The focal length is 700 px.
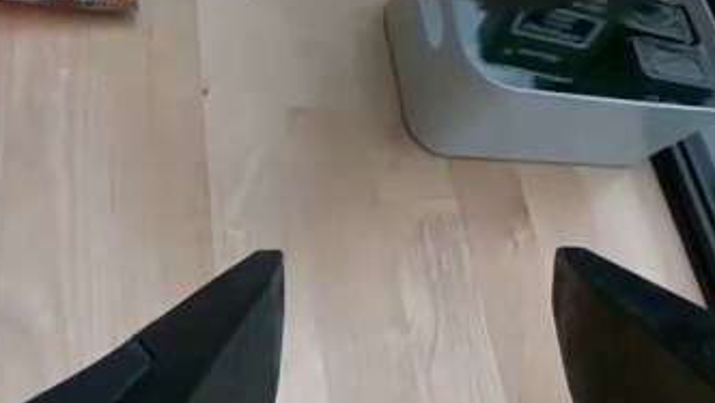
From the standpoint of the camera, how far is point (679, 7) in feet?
1.42

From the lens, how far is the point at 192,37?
38.4 centimetres

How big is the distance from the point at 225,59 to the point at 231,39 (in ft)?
0.05

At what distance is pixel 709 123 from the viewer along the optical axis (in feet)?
1.31

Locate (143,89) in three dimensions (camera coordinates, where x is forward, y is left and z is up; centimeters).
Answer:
(35.9, 11.2, 5.9)

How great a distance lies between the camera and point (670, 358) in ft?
0.24

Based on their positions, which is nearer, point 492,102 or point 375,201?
point 492,102

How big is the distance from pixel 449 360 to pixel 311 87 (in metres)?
0.17

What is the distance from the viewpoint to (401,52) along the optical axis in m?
0.41

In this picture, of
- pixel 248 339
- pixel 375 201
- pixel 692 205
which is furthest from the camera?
pixel 692 205

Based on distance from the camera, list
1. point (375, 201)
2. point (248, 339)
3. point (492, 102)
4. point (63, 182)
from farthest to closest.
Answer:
point (375, 201) > point (492, 102) > point (63, 182) > point (248, 339)

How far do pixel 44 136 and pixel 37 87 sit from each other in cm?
2.8

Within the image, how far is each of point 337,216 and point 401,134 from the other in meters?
0.07

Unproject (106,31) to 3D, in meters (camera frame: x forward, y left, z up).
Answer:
(0.367, 0.134, 0.091)

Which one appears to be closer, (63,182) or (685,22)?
(63,182)

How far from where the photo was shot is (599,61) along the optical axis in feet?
1.29

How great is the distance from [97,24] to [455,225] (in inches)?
8.79

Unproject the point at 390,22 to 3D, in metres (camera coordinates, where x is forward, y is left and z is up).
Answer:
(0.429, -0.021, 0.112)

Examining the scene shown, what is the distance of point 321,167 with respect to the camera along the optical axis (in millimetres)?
378

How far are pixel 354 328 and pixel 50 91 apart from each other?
0.19 m

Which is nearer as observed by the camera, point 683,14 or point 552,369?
point 552,369

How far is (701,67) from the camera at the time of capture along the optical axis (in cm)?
39.6

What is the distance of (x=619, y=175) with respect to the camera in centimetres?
45.7
